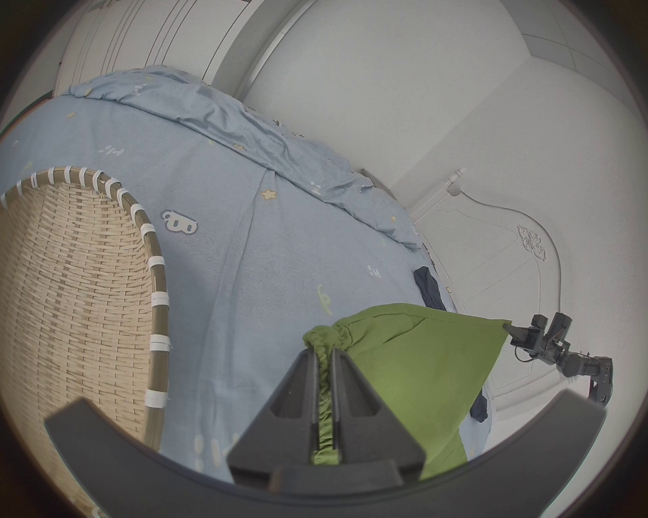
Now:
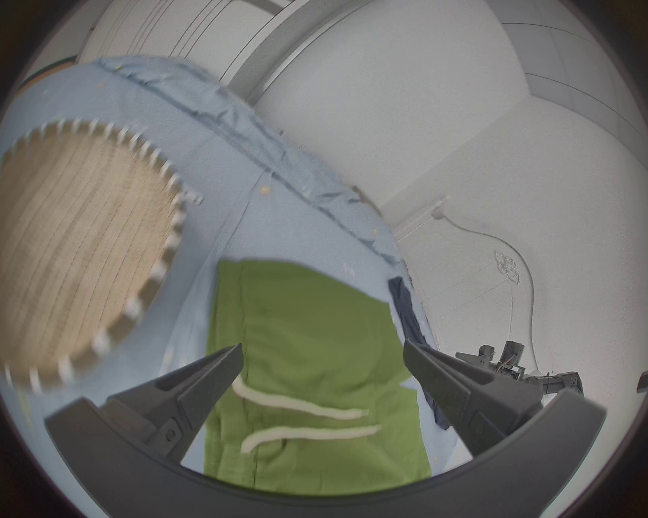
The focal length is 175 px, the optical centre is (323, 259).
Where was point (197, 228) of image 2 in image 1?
[196, 265]
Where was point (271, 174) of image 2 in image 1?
[274, 173]
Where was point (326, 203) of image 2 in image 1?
[338, 196]
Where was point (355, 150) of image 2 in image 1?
[357, 131]
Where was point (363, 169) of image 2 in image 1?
[369, 150]
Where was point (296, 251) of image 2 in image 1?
[316, 264]
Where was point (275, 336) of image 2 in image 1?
hidden
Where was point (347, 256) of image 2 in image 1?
[369, 254]
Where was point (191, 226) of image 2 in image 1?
[190, 265]
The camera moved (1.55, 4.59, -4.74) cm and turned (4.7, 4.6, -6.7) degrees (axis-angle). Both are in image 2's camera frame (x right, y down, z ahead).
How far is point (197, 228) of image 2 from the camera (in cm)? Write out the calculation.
Match in image 1: (196, 265)
Lens distortion: too large to triangulate
Estimated depth ≈ 20.9 cm
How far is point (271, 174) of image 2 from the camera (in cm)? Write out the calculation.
Match in image 1: (274, 173)
Lens distortion: too large to triangulate
Estimated depth ≈ 46.8 cm
